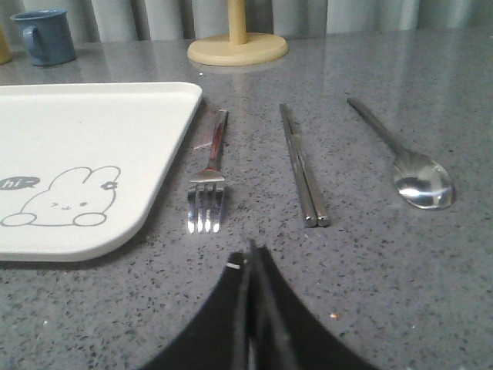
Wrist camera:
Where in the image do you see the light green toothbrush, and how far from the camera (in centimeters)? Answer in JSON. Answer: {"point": null, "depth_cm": null}
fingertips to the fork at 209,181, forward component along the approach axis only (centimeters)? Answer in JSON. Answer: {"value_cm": 13.2}
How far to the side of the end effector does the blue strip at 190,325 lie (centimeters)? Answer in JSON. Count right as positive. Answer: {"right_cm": null}
